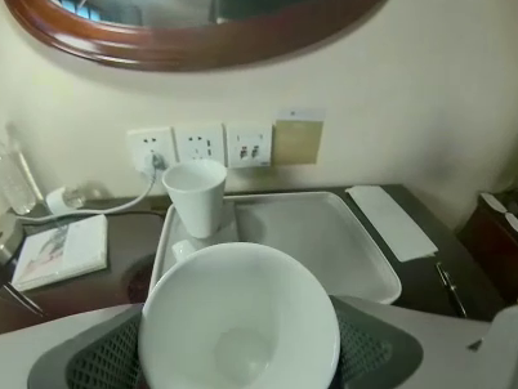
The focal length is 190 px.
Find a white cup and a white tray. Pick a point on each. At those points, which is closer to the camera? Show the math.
White cup: pixel (191, 202), depth ~ 23.0 cm
White tray: pixel (313, 228), depth ~ 30.9 cm
Compare the depths: 23.0 < 30.9
Closer: white cup
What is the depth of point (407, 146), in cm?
38.9
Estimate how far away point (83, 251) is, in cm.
26.3
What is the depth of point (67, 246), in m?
0.267
